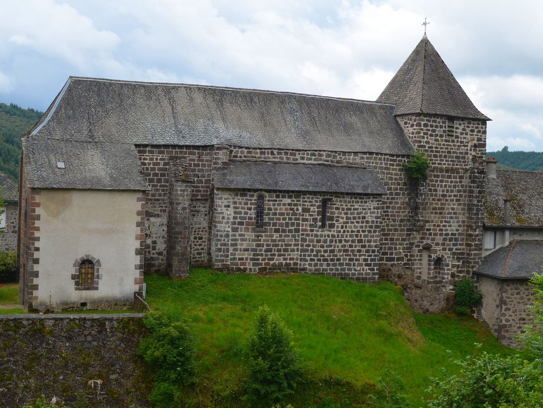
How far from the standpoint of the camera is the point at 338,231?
102ft

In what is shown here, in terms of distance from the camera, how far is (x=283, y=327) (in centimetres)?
2166

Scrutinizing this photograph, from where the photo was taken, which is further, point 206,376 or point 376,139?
point 376,139

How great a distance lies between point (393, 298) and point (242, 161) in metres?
9.57

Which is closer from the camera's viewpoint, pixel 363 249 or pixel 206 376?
pixel 206 376

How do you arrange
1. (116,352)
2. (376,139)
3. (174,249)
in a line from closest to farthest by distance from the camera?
(116,352)
(174,249)
(376,139)

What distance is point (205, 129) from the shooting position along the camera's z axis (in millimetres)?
30702

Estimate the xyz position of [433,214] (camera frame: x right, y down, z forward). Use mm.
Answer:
(8629, 574, 34285)

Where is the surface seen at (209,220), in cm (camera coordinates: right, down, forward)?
(-286, 77, 2981)

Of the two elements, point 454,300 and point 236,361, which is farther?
point 454,300

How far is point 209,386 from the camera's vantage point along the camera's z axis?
2098 centimetres

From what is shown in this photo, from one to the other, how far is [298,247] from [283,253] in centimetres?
81

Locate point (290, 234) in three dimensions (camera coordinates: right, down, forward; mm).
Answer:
(907, 1442, 30344)

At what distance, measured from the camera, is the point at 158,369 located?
20.8 metres

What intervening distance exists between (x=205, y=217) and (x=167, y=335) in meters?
9.88

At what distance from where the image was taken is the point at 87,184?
24262mm

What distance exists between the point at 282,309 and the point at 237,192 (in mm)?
6161

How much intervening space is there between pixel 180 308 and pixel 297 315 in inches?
189

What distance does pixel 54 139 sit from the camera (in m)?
26.8

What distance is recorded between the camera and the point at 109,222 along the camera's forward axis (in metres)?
24.5

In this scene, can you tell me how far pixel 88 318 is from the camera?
21.0m

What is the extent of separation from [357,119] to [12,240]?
26046 mm

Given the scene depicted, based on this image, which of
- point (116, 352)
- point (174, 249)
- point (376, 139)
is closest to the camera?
point (116, 352)
